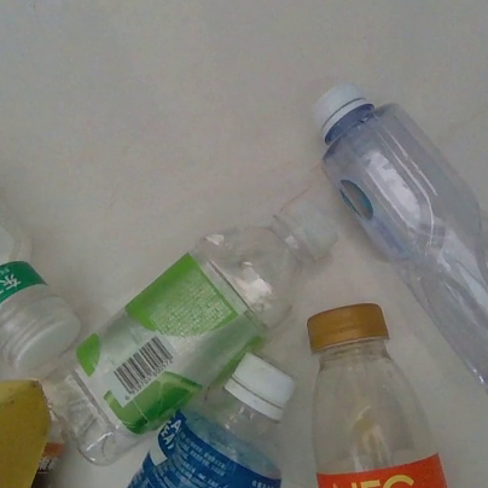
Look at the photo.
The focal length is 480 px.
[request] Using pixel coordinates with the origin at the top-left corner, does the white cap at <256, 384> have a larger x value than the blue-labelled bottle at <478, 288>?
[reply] no
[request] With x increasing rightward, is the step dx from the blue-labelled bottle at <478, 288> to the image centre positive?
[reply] no
